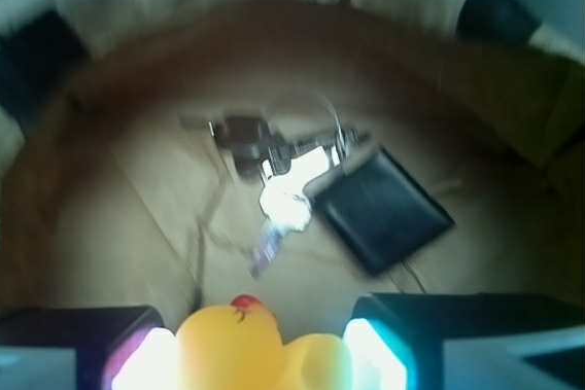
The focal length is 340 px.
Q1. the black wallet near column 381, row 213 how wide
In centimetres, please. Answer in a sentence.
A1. Side to side, the width of the black wallet near column 381, row 213 is about 4.1 cm.

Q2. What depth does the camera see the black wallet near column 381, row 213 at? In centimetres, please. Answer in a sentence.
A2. From the lens, the black wallet near column 381, row 213 is about 15.3 cm away.

